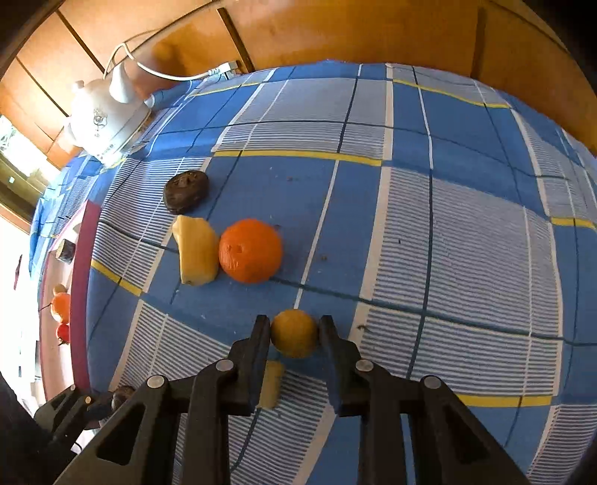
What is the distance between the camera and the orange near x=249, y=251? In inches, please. 4.9 in
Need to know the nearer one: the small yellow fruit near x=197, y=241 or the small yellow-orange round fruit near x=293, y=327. The small yellow-orange round fruit
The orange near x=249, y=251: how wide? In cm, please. 3.8 cm
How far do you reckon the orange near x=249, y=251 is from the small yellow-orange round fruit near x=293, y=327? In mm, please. 48 mm
